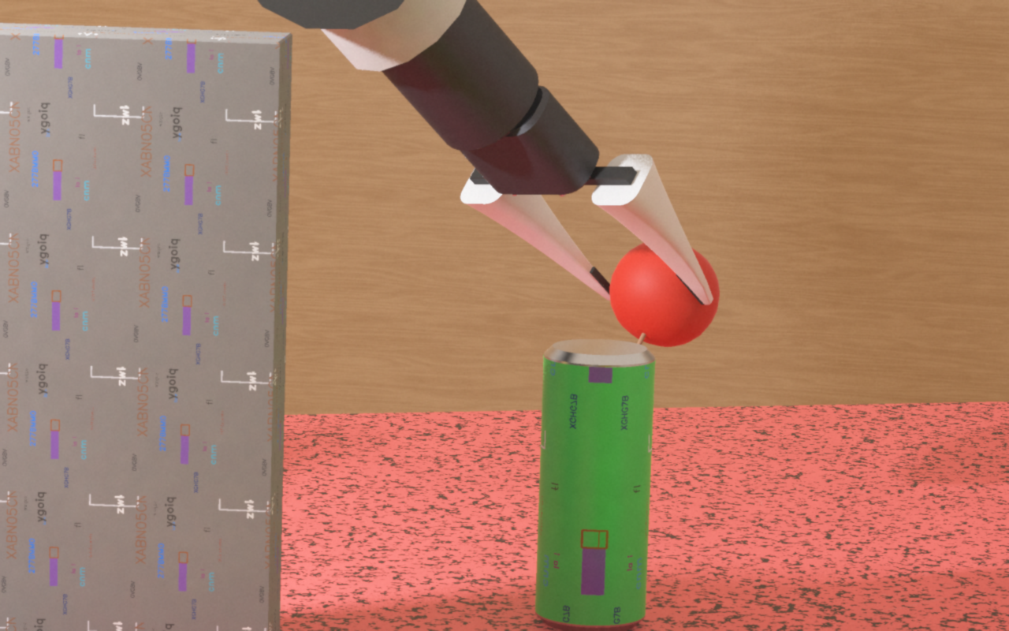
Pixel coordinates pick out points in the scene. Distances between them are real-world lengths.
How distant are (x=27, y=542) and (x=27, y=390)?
2.57 inches

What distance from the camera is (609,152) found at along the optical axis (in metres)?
3.98

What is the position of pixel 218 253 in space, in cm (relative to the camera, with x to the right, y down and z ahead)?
(-11.9, -2.6, 136.9)

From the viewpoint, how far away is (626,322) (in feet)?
5.82

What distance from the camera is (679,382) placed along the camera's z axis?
401.7 centimetres

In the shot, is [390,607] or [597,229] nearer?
[390,607]

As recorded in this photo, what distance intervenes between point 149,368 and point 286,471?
52.3 cm

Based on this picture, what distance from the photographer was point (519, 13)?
3973 millimetres

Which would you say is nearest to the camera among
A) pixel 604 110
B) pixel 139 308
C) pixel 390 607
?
pixel 139 308

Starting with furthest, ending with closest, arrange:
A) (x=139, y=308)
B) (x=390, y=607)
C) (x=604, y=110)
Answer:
(x=604, y=110) → (x=390, y=607) → (x=139, y=308)

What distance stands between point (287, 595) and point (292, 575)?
0.04 meters

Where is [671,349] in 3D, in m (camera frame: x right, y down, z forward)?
(0.204, 0.042, 4.012)

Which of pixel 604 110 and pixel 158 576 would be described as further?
pixel 604 110

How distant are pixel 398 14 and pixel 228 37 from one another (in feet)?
0.76

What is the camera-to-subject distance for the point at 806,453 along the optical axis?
199.6cm

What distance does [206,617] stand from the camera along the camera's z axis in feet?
4.57

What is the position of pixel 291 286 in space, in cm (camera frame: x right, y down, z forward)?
(-26.4, -3.6, 406.3)

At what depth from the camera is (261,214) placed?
1366mm

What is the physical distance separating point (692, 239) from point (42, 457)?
2.64 meters

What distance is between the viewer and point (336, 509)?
1.80 metres

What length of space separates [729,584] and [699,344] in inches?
92.63

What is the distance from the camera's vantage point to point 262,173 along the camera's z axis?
136.3 cm
